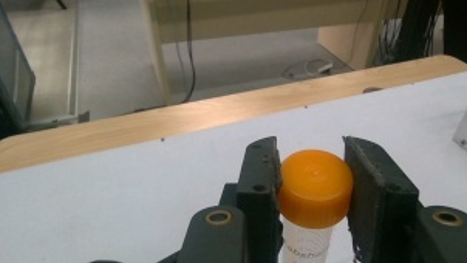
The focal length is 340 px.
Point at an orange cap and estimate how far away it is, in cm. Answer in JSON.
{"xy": [316, 174], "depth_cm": 10.0}
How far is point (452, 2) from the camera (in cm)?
135.6
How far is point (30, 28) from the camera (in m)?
2.38
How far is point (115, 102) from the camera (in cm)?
170.1
